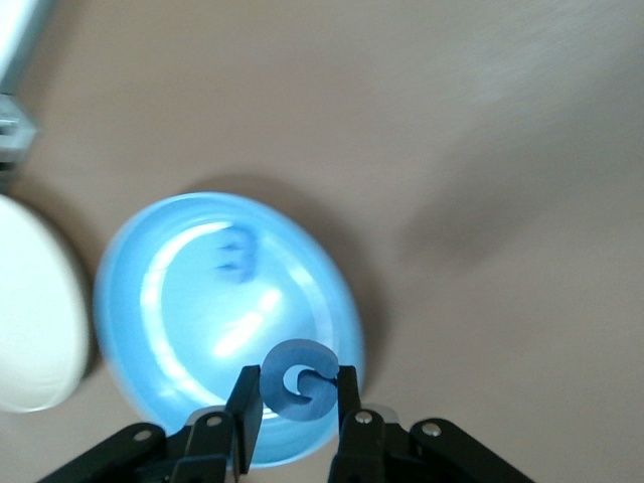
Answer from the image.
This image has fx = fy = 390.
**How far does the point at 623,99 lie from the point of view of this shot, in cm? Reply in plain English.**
The depth of the point at 623,99 is 19 cm.

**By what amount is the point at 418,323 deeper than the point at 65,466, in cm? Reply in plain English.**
Relative to the point at 65,466, the point at 418,323 is further back by 15 cm.

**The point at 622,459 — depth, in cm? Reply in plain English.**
Measured from the camera, the point at 622,459 is 23 cm away.

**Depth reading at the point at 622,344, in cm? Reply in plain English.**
The point at 622,344 sits 22 cm from the camera.

